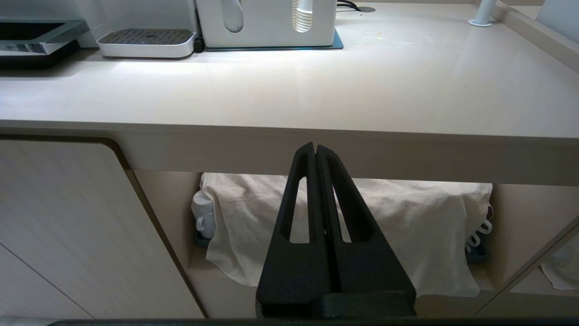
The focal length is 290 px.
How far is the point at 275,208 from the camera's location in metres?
0.73

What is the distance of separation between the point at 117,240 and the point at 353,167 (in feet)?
1.78

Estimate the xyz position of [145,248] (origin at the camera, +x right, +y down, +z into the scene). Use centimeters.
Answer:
(-32.8, 18.6, 66.7)

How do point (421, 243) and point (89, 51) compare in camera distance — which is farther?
point (421, 243)

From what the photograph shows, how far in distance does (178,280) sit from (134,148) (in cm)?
44.9

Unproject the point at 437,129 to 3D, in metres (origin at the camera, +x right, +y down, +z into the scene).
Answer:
(0.209, -0.053, 0.418)

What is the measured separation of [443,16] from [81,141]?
908 millimetres

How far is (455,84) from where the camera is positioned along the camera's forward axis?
0.52 metres

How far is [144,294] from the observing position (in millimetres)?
850

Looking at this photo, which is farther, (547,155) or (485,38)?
(485,38)

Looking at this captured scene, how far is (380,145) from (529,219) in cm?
47.0

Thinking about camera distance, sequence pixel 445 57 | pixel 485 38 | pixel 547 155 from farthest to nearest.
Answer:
pixel 485 38
pixel 445 57
pixel 547 155

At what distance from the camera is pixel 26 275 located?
2.671ft

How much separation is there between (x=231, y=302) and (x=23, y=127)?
68.6 centimetres

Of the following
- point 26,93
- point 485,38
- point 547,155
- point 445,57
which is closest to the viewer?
point 547,155

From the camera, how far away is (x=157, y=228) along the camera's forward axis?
2.007ft

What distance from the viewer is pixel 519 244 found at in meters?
0.67

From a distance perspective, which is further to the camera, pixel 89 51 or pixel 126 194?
pixel 89 51

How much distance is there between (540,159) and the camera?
1.429 feet

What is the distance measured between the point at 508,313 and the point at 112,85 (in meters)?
1.12

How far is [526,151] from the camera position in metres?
0.42

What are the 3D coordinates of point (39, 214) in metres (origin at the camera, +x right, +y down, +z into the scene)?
(-0.513, 0.097, 0.598)

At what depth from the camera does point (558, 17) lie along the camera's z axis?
0.64 meters
